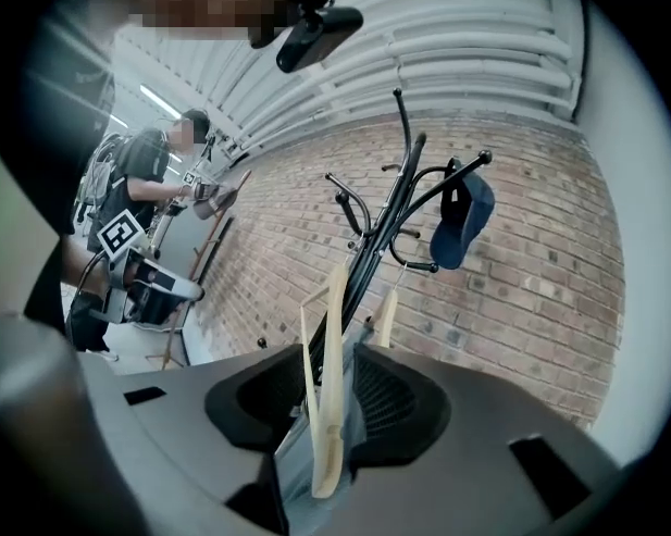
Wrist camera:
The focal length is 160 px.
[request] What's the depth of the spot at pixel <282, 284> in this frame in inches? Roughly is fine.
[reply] 33 inches
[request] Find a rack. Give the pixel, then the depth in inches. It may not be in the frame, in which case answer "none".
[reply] <392, 223>, 12 inches
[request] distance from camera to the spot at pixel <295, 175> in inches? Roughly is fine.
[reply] 46 inches
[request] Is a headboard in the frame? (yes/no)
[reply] No
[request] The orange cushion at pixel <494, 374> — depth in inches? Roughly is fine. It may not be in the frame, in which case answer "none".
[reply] none
